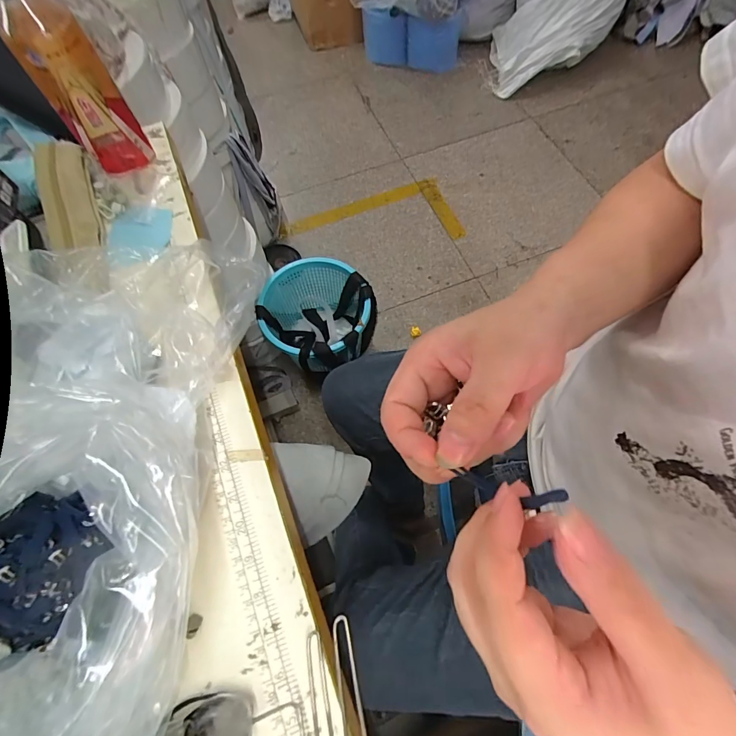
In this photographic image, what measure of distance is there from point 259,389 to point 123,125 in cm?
72.3

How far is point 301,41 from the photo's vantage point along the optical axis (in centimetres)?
148.3

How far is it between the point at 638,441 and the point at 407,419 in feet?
0.604

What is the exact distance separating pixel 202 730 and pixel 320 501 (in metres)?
0.252

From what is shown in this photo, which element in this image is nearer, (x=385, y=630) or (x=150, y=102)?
(x=385, y=630)

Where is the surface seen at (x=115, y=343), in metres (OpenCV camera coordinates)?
(-0.205, -0.020, 0.314)

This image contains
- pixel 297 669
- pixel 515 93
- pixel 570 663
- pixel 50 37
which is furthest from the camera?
pixel 515 93

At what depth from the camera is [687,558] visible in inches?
9.24

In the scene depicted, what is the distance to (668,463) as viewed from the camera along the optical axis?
25.1 cm

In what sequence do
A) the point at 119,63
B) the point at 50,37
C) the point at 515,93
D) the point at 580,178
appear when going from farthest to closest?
the point at 515,93 > the point at 580,178 > the point at 119,63 > the point at 50,37

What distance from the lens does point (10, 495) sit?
8.42 inches

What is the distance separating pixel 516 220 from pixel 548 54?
2.392 ft

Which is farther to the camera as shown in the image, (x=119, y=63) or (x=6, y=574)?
(x=119, y=63)

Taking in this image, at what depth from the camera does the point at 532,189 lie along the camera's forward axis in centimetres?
133.2

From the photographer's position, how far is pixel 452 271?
1226 mm

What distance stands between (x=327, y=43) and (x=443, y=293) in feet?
3.916

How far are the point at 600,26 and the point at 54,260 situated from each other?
2.022 metres

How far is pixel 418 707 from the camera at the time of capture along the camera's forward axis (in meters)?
0.439

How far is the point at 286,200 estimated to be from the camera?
4.416 ft

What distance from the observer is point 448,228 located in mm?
1293

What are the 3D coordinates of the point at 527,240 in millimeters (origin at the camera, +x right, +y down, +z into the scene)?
(515, -411, 1249)

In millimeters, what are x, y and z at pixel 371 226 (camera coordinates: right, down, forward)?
(11, -475, 1297)

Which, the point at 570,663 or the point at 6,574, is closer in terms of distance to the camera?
the point at 570,663
